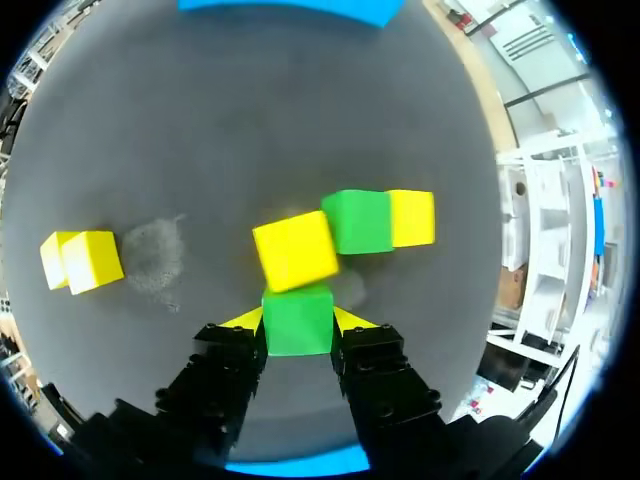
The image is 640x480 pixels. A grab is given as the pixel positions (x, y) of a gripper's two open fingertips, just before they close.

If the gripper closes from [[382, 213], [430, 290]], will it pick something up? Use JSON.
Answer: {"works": false, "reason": "finger_hits_object"}

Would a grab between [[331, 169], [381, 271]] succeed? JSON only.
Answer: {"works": true}

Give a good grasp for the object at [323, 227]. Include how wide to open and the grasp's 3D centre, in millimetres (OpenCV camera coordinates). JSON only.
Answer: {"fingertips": [[328, 177], [357, 272]], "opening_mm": 56, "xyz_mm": [20, -4, 115]}

